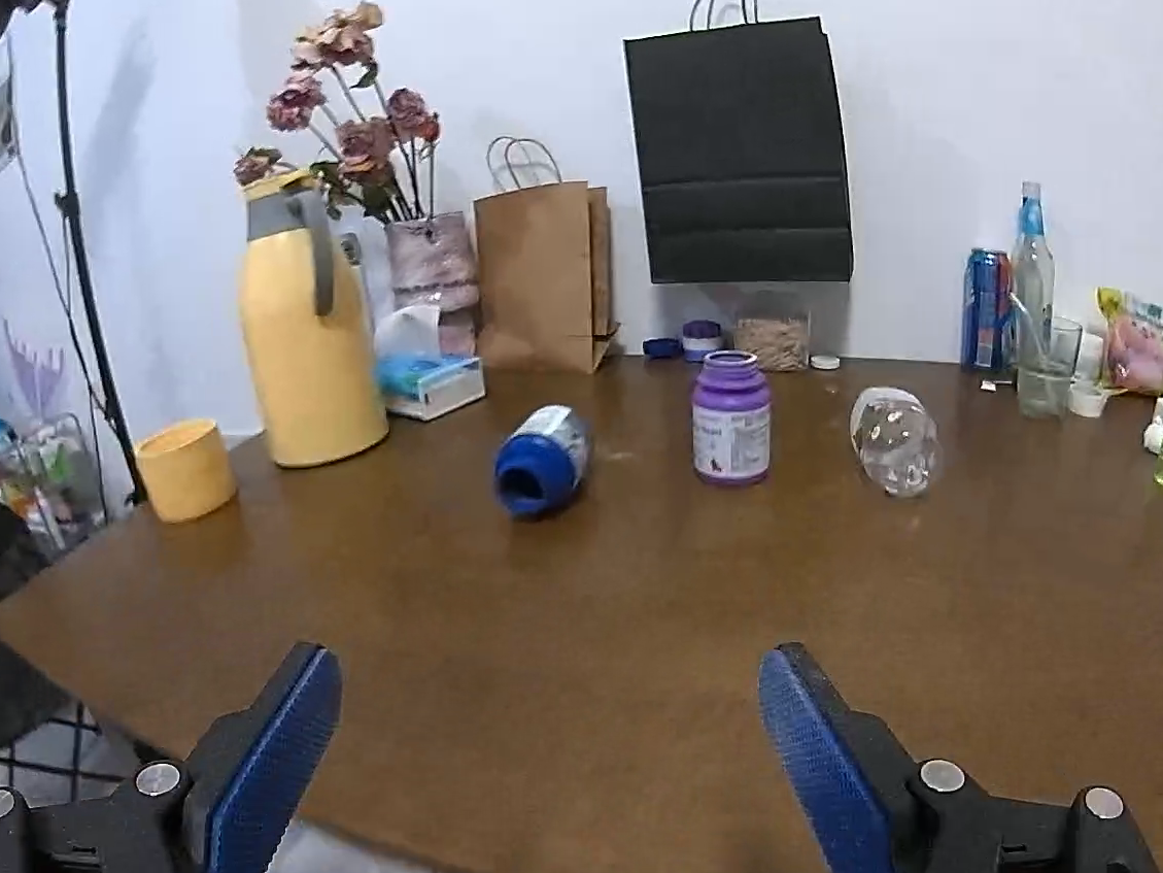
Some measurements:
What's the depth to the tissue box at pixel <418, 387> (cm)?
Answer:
Roughly 71.8 cm
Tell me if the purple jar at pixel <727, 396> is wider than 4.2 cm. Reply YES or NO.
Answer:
YES
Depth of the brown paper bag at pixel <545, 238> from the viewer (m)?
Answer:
Roughly 0.834 m
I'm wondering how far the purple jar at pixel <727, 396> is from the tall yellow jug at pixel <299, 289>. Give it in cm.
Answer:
Roughly 41.6 cm
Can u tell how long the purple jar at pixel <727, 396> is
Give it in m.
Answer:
Roughly 0.104 m
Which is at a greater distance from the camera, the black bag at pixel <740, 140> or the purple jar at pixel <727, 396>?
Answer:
The black bag
